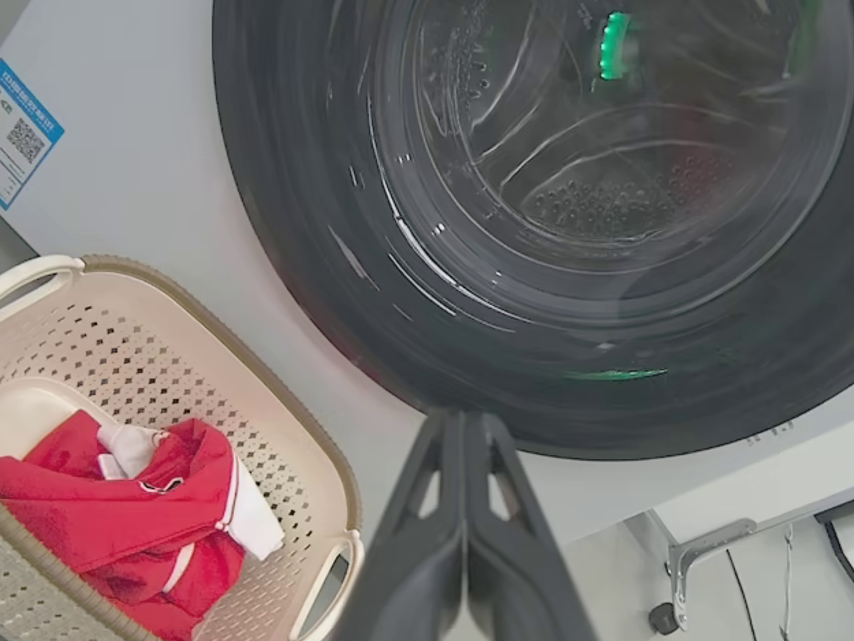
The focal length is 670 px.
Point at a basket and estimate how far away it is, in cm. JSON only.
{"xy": [107, 345], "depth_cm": 49.4}
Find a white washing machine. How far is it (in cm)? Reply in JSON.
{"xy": [835, 58], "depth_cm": 36.8}
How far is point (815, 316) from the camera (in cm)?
40.8
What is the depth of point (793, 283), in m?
0.41
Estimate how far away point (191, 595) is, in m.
0.47
